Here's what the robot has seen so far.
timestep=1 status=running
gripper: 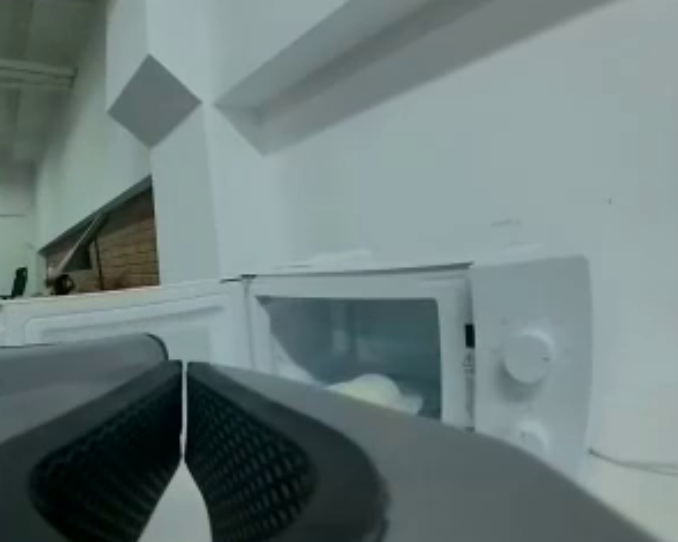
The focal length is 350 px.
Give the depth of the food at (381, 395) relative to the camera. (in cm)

51 centimeters

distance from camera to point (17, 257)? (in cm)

393 centimeters

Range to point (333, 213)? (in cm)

87 centimeters

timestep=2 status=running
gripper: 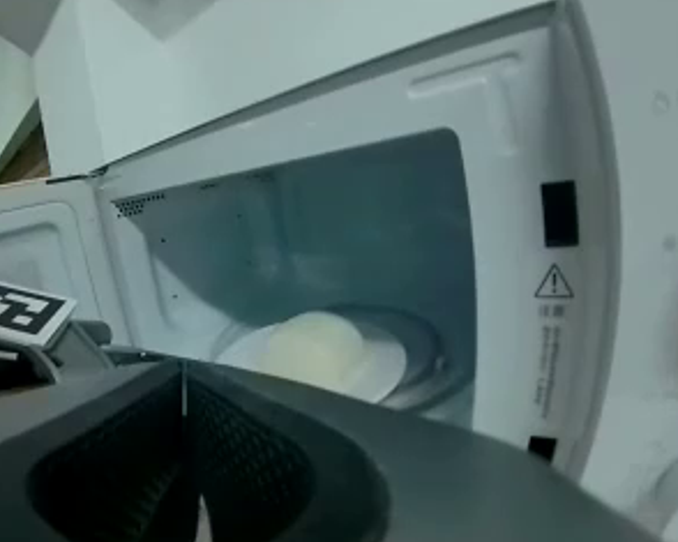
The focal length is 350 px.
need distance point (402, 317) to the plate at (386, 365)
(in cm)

11 centimeters

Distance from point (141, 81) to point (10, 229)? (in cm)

53 centimeters

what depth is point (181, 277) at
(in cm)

37 centimeters

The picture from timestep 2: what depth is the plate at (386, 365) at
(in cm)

28 centimeters

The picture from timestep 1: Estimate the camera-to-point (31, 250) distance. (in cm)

410 centimeters

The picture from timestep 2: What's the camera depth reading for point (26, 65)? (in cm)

78 centimeters

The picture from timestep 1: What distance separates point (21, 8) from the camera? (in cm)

145 centimeters

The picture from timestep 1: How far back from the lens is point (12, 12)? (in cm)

146 centimeters

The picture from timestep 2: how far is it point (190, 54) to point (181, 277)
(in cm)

51 centimeters

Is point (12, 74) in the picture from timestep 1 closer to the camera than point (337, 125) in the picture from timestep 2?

no

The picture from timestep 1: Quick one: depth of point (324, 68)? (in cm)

81 centimeters

